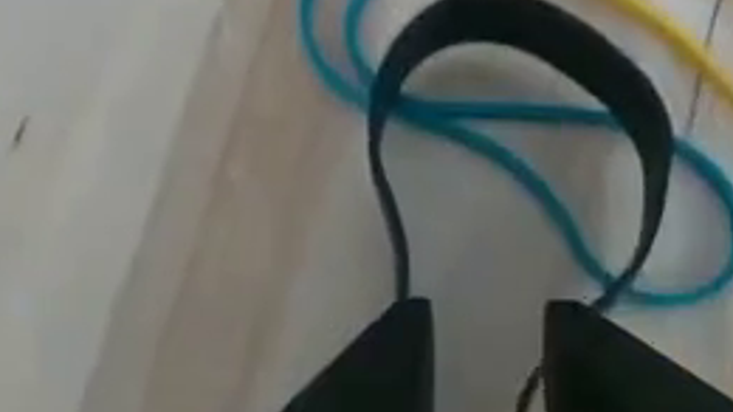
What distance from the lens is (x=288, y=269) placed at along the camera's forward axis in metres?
0.149

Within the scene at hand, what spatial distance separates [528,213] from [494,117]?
0.017 meters

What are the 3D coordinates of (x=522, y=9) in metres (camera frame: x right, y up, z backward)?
(0.025, 0.031, -0.146)

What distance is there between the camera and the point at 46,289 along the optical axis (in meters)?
0.152

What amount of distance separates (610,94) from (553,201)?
2.0 centimetres

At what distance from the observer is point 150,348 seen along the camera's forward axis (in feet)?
0.483

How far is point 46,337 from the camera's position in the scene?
150mm

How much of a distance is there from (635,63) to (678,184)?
22 mm

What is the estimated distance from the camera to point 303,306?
147 millimetres

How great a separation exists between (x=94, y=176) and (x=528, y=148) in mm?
72

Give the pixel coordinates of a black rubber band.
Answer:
(517, 18)

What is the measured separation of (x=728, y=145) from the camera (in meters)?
0.147

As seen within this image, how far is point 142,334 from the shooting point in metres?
0.148

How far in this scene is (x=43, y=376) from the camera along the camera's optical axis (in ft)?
0.485

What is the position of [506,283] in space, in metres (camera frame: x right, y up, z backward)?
(0.022, -0.012, -0.144)
